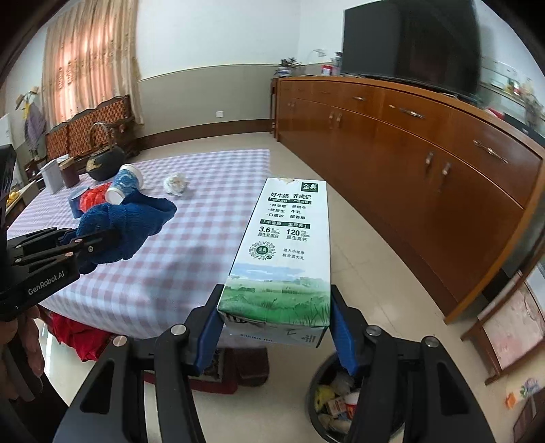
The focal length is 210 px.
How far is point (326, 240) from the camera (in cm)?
12.6
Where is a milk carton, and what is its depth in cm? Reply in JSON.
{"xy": [284, 252], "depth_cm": 12.0}
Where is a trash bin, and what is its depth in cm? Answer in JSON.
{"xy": [315, 385], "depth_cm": 30.2}
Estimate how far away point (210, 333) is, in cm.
8.4
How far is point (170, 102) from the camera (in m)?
1.957
